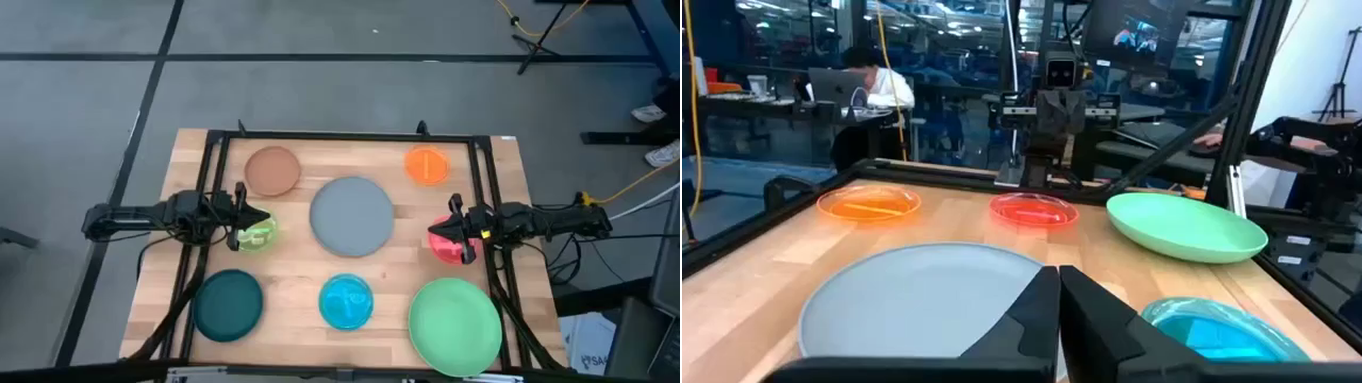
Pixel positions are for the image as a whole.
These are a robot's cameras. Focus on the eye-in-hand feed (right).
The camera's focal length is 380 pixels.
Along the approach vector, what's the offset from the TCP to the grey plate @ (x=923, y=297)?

Looks like 24.3 cm.

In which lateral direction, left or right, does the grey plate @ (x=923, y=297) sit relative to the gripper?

I'd say left.

